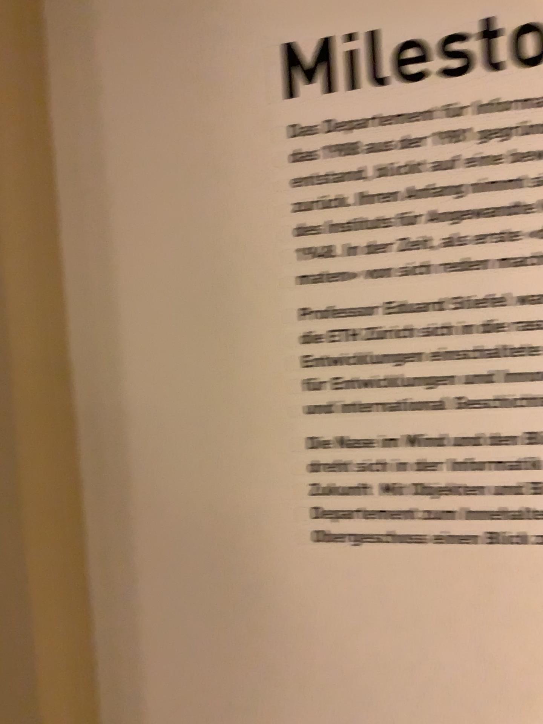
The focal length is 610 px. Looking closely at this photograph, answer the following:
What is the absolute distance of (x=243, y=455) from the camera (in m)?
0.86

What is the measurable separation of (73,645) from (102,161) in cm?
70

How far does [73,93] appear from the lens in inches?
34.4

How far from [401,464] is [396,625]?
22cm

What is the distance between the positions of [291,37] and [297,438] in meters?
0.54

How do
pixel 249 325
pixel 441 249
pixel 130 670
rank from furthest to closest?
pixel 130 670 > pixel 249 325 > pixel 441 249

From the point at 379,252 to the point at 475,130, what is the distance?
0.19 m

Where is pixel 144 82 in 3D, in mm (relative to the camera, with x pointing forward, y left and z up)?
(853, 177, 383)

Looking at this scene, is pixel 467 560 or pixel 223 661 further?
pixel 223 661

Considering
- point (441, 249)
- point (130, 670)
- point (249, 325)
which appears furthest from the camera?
point (130, 670)

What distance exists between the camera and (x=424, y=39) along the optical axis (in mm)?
779

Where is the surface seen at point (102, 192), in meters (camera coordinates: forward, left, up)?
(0.87, 0.24, 0.23)

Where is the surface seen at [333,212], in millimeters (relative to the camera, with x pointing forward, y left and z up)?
(812, -85, 190)

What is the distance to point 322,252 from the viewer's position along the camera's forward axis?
2.69 feet

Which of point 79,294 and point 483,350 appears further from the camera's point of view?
point 483,350

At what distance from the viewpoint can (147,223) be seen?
863 mm

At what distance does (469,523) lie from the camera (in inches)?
31.5

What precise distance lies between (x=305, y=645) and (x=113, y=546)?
1.03 ft

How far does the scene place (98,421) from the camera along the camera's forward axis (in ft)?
2.94

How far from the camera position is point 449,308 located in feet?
2.64

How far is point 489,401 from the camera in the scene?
0.82m

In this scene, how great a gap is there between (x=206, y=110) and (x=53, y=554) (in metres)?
0.64

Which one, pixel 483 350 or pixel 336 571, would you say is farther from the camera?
pixel 483 350
